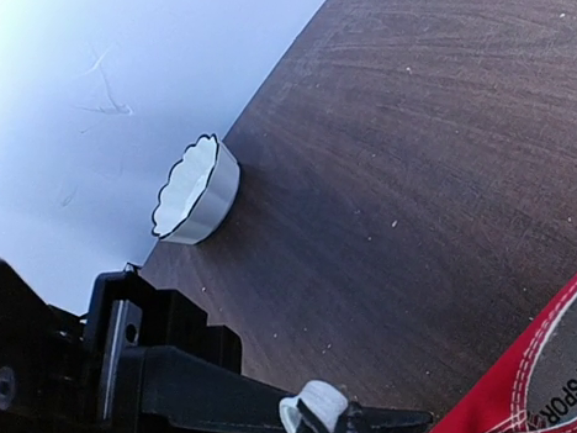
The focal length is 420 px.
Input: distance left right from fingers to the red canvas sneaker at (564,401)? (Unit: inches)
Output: 3.8 to the right
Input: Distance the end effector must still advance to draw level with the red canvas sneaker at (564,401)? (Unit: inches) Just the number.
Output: 1.3
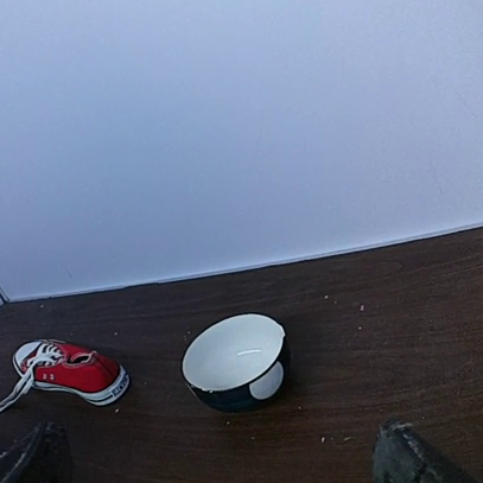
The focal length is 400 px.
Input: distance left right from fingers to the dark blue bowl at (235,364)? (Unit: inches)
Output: 0.9 to the right
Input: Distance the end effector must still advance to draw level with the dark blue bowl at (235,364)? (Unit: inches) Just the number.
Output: 10.8
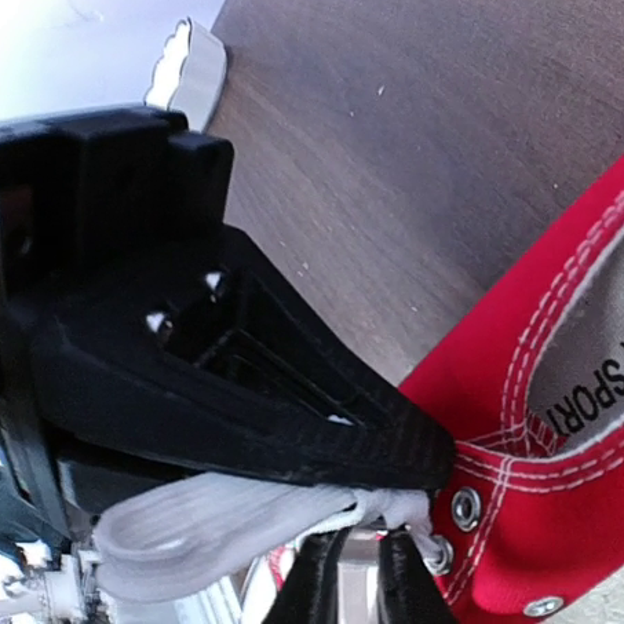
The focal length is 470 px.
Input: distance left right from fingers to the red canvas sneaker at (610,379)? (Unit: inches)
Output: 2.3 to the right
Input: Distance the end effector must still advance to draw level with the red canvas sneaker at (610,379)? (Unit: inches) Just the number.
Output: 0.6
